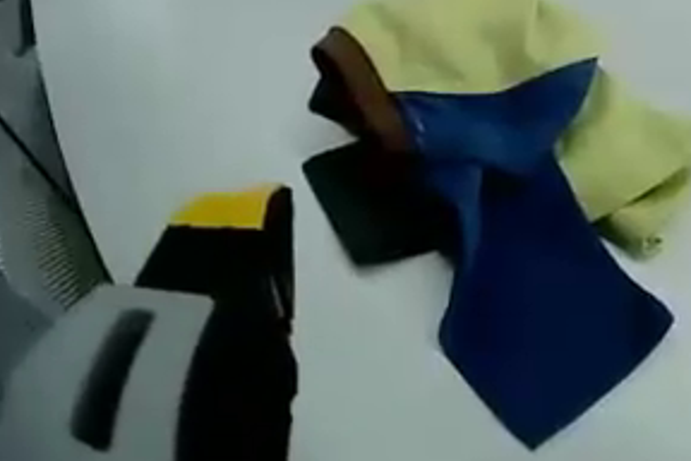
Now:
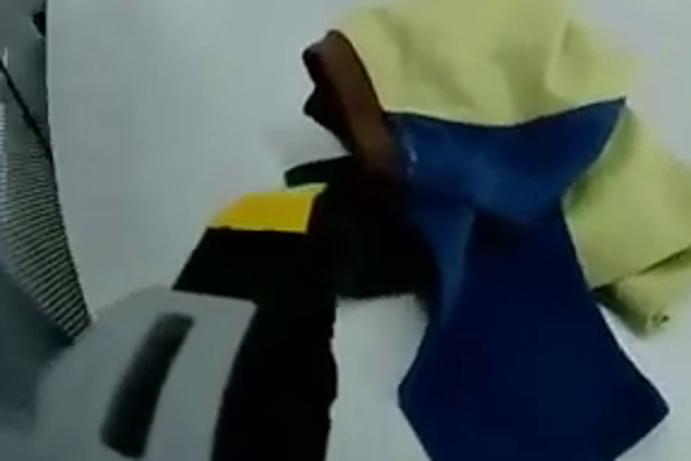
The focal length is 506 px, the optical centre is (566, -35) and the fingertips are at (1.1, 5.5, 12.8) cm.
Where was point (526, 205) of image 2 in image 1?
[524, 157]
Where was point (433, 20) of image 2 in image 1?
[421, 8]
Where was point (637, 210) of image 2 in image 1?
[619, 151]
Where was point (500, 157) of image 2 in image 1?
[500, 119]
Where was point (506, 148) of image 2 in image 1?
[502, 111]
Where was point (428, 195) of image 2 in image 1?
[439, 160]
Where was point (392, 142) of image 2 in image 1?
[400, 118]
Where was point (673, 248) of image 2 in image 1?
[655, 180]
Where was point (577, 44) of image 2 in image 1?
[548, 16]
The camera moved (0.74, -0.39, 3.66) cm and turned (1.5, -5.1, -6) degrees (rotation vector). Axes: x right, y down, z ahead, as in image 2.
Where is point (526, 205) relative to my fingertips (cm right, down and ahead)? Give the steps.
In image 1: (524, 157)
Lens distortion: too large to triangulate
Depth ≈ 19.9 cm
Right of the camera ≈ -1.7 cm
Down from the camera ≈ 10.2 cm
From the fingertips = (right, down, depth) − fingertips = (-1.7, 10.2, 19.9) − (1.1, 5.5, 12.8) = (-2.8, 4.7, 7.1) cm
Would closing now pinch that exact spot? no
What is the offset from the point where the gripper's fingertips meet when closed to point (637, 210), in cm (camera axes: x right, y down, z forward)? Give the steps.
In image 1: (619, 151)
Lens distortion: too large to triangulate
Depth ≈ 21.3 cm
Right of the camera ≈ 3.3 cm
Down from the camera ≈ 11.3 cm
From the fingertips = (right, down, depth) − fingertips = (3.3, 11.3, 21.3) − (1.1, 5.5, 12.8) = (2.2, 5.8, 8.5) cm
Would closing now pinch that exact spot? no
